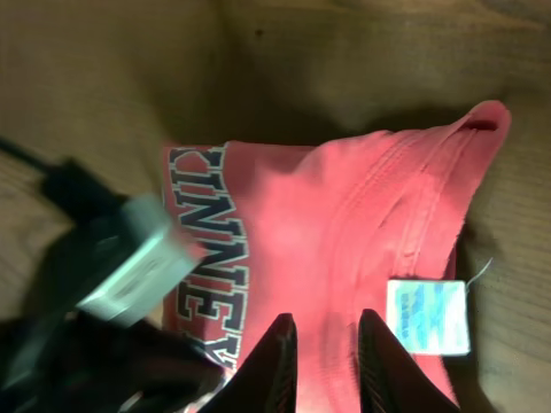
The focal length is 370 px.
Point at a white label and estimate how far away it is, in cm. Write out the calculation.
Location: (426, 303)
Edges: (428, 281), (428, 353)
Apparent size = 353 − 281 = 72 px
True size ≈ 3.1 cm
Depth = focal length × true size ÷ apparent size = 370 × 3.1 ÷ 72 = 15.9 cm
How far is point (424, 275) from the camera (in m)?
0.166
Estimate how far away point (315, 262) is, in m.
0.182
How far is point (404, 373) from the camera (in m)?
0.063
